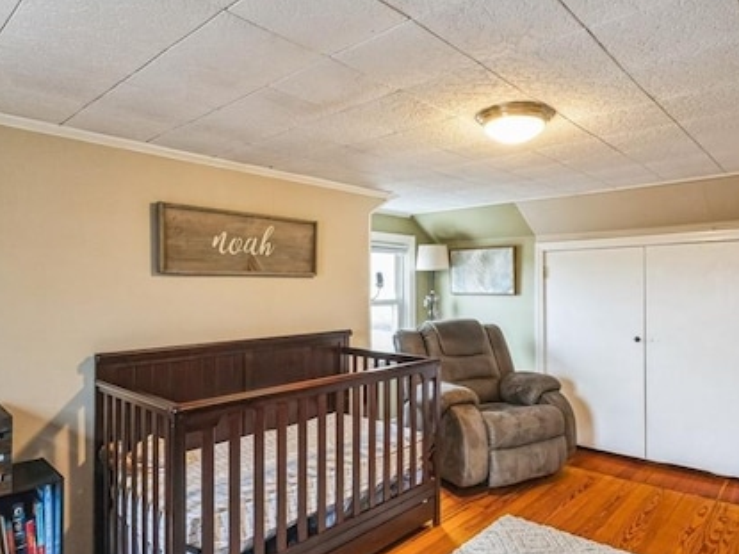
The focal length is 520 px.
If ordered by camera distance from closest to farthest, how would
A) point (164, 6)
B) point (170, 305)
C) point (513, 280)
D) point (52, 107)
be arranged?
point (164, 6), point (52, 107), point (170, 305), point (513, 280)

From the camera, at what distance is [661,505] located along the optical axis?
2890 mm

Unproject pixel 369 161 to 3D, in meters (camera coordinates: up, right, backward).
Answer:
(0.61, 0.01, -2.80)

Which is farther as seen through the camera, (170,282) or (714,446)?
(714,446)

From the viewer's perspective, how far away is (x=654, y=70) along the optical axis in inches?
62.2

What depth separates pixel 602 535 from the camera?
100 inches

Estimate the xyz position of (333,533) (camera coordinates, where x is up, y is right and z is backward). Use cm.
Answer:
(-110, -14, -221)

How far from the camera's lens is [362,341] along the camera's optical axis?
11.7 feet

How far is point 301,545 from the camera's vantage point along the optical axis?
2.09 m

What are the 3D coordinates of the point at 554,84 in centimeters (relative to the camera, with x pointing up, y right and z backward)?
(64, 62, -171)

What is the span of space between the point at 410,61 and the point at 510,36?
310 mm

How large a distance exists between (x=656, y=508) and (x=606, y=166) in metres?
2.00

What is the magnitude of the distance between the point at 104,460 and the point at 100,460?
0.05 meters

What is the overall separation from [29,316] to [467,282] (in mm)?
3407

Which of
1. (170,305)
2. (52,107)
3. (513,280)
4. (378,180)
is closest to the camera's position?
(52,107)

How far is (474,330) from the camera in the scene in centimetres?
393

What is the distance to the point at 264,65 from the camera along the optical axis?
5.36 feet

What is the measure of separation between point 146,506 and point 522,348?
331 cm

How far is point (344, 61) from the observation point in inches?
62.4

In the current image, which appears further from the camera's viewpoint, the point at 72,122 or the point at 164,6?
the point at 72,122

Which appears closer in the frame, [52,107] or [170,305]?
[52,107]

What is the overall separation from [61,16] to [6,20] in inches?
5.9

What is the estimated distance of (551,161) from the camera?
2.75 metres
